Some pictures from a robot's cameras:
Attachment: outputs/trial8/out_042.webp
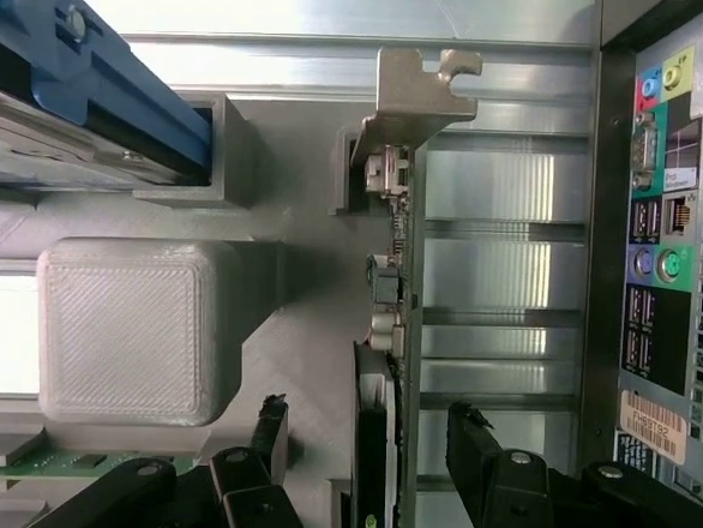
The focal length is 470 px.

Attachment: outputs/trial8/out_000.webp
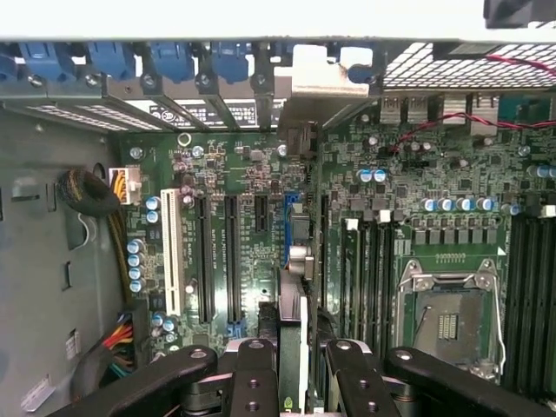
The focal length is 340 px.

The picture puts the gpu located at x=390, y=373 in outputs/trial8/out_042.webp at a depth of 13.9 centimeters.
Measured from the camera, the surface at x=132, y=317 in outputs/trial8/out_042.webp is 6.8 centimeters away.
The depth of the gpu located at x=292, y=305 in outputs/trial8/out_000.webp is 13.6 centimeters.
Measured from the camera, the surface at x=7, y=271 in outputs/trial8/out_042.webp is 19.4 centimeters away.
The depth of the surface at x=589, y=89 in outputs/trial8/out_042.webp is 20.8 centimeters.
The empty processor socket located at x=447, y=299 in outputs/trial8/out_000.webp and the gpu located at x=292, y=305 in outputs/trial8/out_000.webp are 16.5 centimeters apart.
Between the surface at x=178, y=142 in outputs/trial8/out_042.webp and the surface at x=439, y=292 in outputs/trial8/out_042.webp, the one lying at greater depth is the surface at x=439, y=292 in outputs/trial8/out_042.webp.
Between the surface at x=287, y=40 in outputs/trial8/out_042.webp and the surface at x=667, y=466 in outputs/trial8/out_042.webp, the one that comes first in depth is the surface at x=667, y=466 in outputs/trial8/out_042.webp.
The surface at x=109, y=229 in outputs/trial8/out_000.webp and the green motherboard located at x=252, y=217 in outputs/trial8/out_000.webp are 9.7 centimeters apart.
